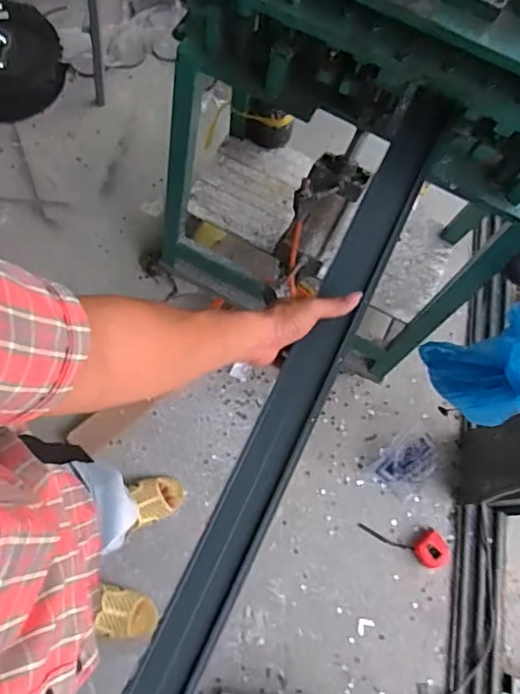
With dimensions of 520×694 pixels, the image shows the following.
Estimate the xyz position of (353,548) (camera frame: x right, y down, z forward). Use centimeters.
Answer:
(20.4, 46.0, 135.6)

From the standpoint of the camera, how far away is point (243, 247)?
1.54 metres

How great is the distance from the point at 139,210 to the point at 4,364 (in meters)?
1.34

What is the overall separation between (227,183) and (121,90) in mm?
597

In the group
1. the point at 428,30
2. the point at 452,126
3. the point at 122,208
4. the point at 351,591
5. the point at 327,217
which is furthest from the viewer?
the point at 122,208

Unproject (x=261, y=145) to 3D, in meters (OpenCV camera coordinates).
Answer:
(-0.006, -0.505, 1.403)

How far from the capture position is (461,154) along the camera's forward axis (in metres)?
0.82

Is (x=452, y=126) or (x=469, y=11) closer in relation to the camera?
(x=469, y=11)

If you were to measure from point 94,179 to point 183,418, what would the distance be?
0.74 m

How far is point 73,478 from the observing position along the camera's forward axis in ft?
1.99

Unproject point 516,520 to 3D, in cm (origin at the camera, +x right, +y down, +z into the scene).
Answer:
(59.8, 40.6, 142.7)

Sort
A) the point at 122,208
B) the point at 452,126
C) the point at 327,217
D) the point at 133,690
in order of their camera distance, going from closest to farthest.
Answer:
the point at 133,690 < the point at 452,126 < the point at 327,217 < the point at 122,208

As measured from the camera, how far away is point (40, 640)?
0.34m

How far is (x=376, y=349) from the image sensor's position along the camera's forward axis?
1325 mm

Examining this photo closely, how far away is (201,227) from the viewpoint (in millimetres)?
1450

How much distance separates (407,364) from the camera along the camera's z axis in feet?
5.00

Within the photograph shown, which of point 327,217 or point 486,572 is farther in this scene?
point 486,572

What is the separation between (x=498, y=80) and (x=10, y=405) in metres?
0.67

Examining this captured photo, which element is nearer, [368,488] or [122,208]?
[368,488]

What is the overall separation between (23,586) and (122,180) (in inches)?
57.61

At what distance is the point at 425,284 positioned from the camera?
132.4cm

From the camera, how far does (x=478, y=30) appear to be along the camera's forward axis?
0.66 meters

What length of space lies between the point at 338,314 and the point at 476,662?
1066 mm
